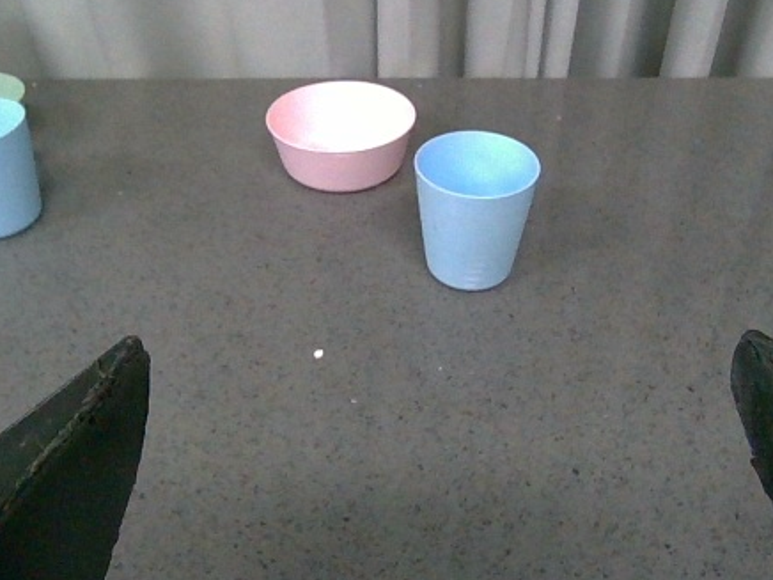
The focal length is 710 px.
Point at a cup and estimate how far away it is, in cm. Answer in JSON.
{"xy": [476, 176], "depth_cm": 48.1}
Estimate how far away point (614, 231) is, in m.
0.52
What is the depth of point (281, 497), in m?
0.34
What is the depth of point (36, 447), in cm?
7.4
